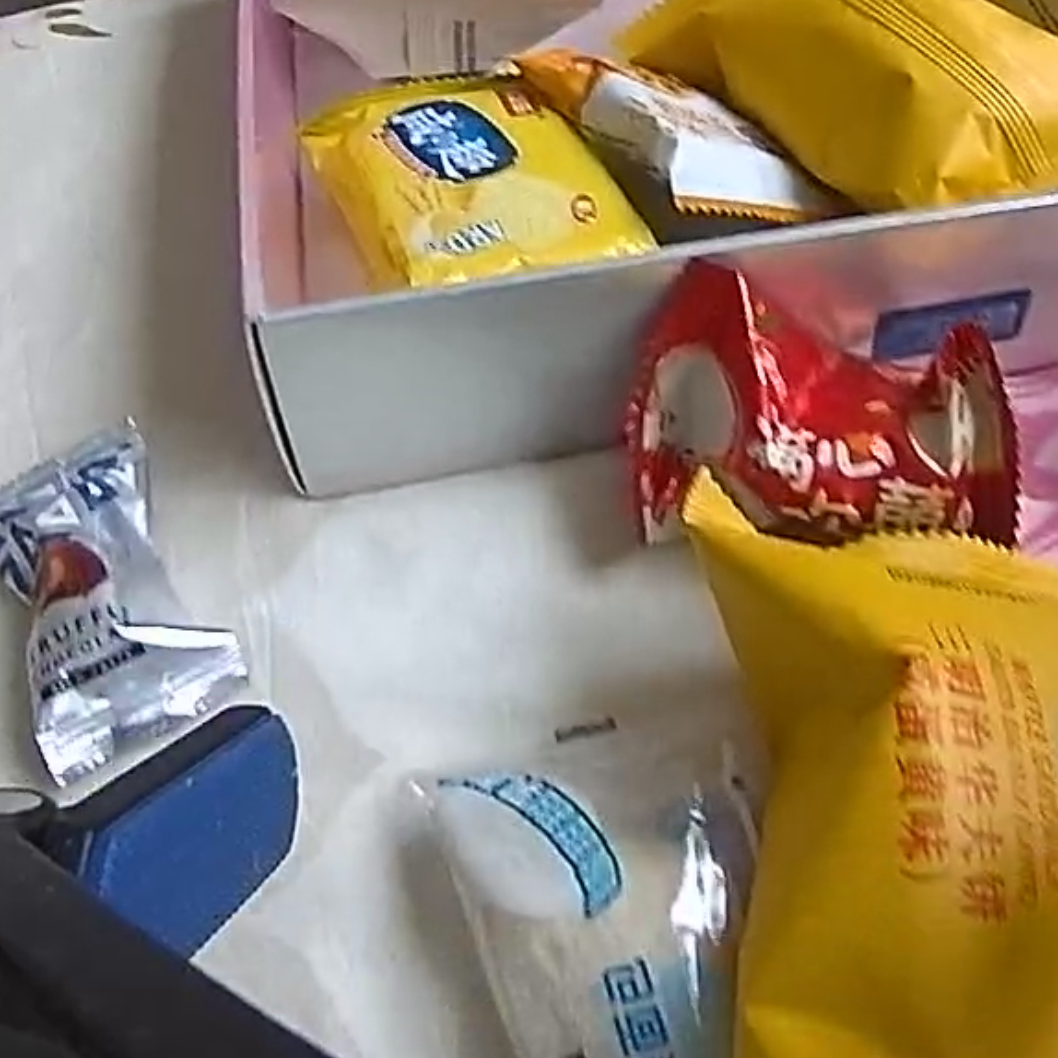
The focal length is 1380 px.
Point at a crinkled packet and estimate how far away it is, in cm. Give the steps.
Position in the image: (828, 428)
Edge pixels: (628, 397), (1013, 417)
Apparent size = sqrt((1013 - 628)^2 + (417 - 397)^2) = 386 px
Real size ≈ 6.6 cm
Depth = focal length * real size / apparent size = 1380 * 6.6 / 386 = 23.6 cm
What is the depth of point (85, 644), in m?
0.207
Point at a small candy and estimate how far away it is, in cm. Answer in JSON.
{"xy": [91, 603], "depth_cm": 20.9}
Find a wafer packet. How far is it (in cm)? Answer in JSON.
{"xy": [469, 188], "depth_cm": 27.4}
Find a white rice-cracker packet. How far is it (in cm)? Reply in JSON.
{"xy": [592, 898], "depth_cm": 18.2}
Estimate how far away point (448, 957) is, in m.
0.191
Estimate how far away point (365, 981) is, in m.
0.188
